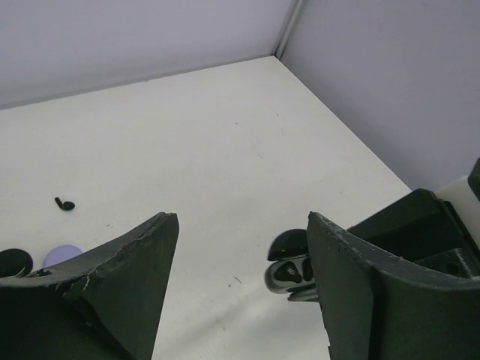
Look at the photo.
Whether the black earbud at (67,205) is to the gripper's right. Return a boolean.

False

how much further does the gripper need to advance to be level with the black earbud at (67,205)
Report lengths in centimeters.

The black earbud at (67,205): 17.1cm.

